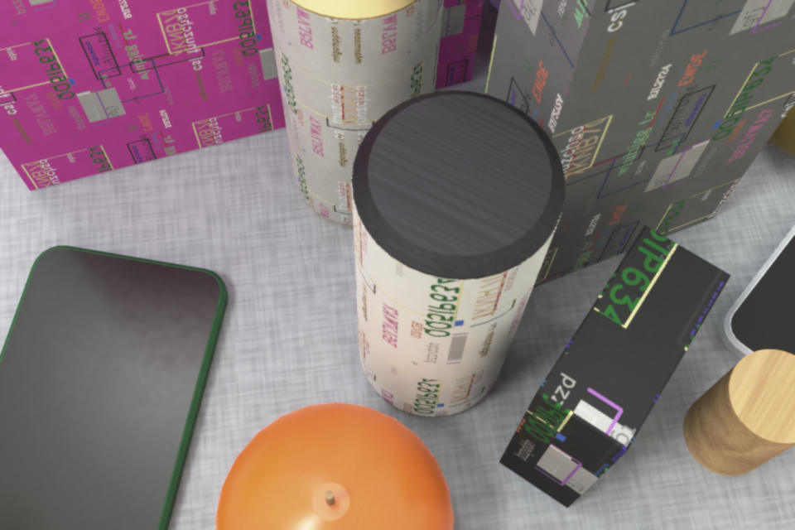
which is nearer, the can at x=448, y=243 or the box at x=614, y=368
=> can
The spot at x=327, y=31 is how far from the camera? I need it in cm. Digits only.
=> 26.3
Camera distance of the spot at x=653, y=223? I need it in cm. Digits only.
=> 35.5
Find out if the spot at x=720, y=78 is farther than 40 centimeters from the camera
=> No.
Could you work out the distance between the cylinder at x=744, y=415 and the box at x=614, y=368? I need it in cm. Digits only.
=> 6.3
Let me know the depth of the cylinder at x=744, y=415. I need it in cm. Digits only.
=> 29.8
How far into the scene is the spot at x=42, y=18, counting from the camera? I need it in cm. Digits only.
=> 29.8
